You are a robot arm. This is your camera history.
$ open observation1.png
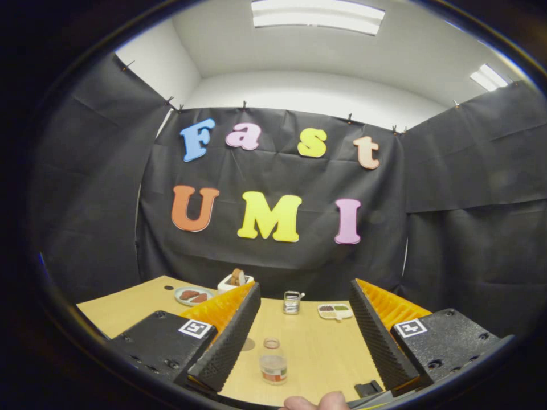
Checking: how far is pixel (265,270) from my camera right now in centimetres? ~96.4 cm
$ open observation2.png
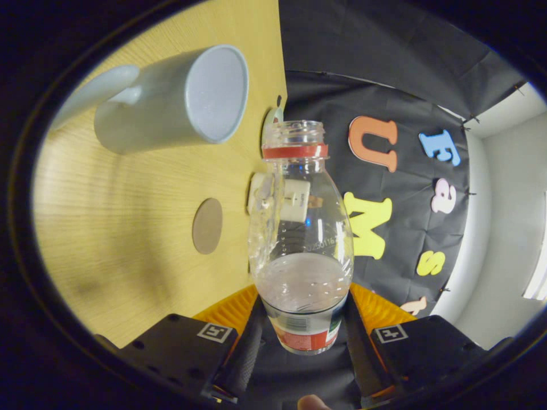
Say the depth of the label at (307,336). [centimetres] ~9.7 cm
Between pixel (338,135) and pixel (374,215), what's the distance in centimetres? ~48.7 cm
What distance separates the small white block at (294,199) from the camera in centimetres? ~8.7 cm
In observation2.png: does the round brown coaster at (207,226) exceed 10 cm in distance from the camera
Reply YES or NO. YES
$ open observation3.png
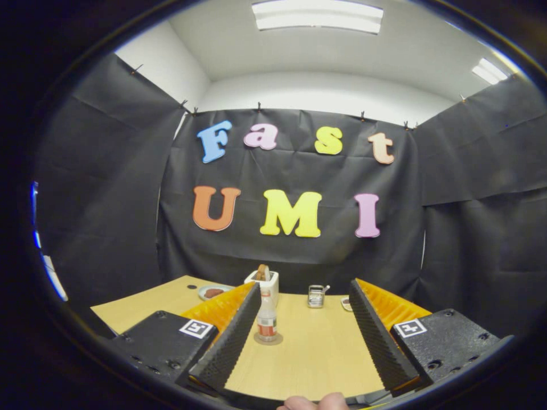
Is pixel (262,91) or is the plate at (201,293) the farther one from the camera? pixel (262,91)
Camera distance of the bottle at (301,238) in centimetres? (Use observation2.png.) ~8.7 cm
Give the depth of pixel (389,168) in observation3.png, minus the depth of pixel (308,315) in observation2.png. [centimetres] 96.1 cm
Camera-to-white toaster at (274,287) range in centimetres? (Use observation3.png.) ~65.9 cm
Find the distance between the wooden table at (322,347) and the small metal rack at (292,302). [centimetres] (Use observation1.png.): ~30.3 cm
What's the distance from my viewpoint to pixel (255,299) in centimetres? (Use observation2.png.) ~11.0 cm
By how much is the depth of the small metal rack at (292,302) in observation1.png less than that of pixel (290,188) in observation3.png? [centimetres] 40.4 cm
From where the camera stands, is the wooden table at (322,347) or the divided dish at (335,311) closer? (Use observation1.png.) the wooden table
